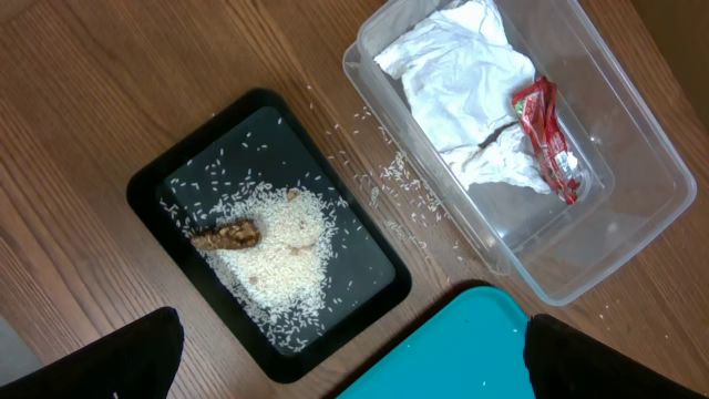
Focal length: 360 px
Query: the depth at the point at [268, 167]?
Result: 39.8 cm
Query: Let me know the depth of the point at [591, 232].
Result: 39.4 cm
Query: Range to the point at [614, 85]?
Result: 33.6 cm
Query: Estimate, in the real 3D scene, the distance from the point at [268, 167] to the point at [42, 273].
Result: 26.7 cm
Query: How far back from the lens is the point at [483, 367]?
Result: 43.0 cm
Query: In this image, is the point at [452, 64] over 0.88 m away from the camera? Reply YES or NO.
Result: NO
